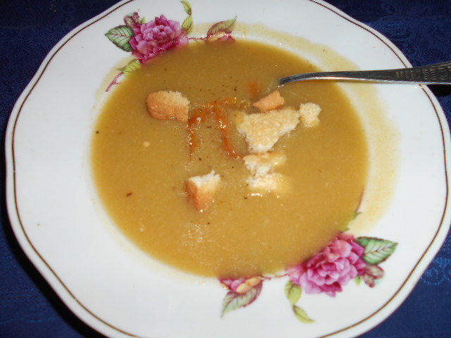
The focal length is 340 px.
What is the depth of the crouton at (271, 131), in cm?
20.7
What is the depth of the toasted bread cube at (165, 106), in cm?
21.0
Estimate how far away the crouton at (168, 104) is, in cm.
21.0
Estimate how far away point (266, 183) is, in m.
0.188
